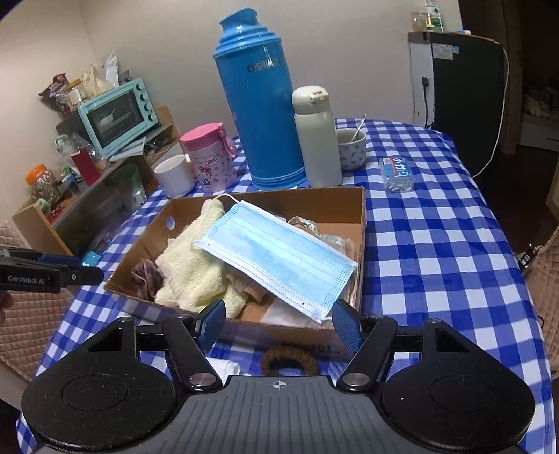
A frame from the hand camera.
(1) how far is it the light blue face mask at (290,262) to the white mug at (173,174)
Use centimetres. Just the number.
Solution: 39.7
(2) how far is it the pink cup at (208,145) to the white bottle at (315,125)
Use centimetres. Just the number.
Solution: 23.0
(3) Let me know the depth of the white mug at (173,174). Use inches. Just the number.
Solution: 21.5
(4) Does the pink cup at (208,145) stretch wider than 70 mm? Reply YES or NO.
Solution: YES
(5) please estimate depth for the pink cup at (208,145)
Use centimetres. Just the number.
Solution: 49.7
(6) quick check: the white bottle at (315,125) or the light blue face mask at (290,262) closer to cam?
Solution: light blue face mask
